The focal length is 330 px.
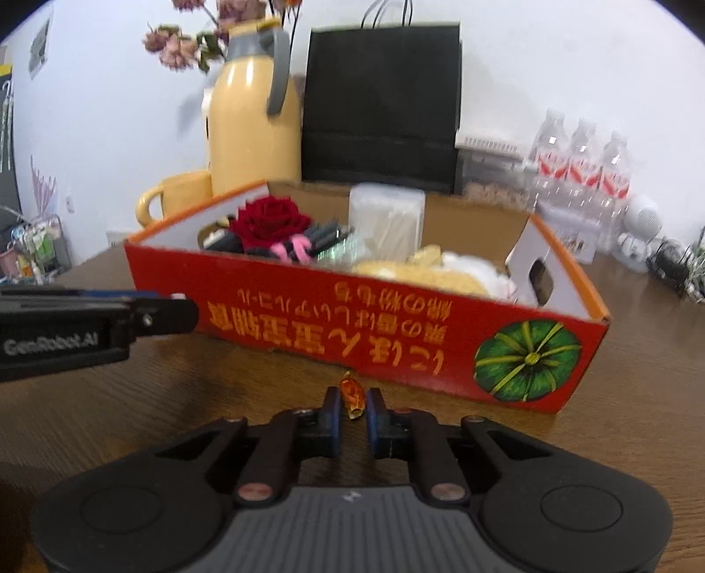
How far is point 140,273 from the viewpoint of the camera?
0.694 ft

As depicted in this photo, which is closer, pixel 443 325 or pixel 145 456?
pixel 145 456

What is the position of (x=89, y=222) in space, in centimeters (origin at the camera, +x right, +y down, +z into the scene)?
(-112.7, -40.8, 101.9)

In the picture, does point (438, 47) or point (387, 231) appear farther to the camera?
point (438, 47)

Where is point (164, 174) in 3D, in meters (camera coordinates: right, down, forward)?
(-0.545, -0.413, 0.765)

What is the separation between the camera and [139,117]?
69.0cm

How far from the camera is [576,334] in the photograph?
0.447 feet

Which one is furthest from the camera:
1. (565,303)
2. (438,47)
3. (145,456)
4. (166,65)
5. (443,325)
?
(166,65)

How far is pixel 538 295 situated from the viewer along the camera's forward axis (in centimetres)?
23.6

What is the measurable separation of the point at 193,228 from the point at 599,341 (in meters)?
0.325

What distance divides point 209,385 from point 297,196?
273 millimetres

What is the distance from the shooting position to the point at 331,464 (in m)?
0.147

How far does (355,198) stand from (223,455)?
0.242 meters

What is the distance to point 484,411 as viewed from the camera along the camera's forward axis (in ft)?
0.571

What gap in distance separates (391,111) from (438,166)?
0.112 metres

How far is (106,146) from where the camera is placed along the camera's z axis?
0.789m

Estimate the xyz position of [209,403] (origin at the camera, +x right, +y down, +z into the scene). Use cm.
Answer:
(-8.4, 5.0, 17.3)

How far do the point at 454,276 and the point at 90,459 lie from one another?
239 mm

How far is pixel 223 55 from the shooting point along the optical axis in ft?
1.361

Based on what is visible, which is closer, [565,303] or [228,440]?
[228,440]

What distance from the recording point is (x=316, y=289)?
168 millimetres

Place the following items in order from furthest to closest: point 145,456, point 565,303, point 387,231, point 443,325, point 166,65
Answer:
point 166,65 > point 387,231 > point 565,303 > point 443,325 > point 145,456

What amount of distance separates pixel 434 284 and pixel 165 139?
906 mm
